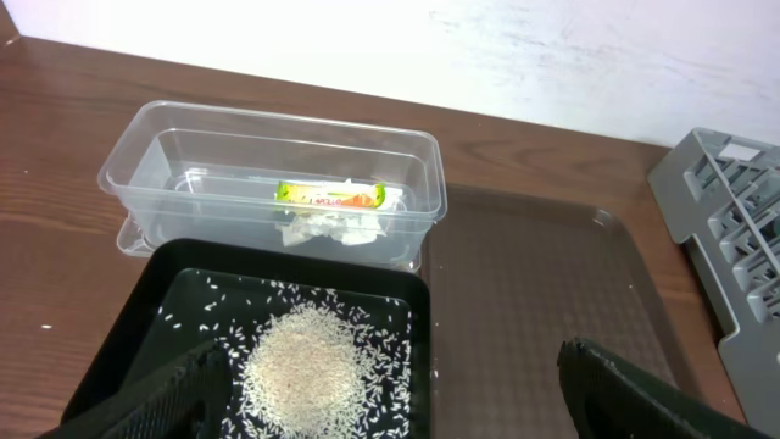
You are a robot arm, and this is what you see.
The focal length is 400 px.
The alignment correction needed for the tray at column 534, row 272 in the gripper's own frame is 0.18 metres to the right and 0.20 metres down.
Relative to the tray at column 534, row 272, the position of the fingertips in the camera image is lower.
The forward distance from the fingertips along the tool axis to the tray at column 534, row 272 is 0.34 metres.
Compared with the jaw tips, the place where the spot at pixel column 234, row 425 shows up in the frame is lower.
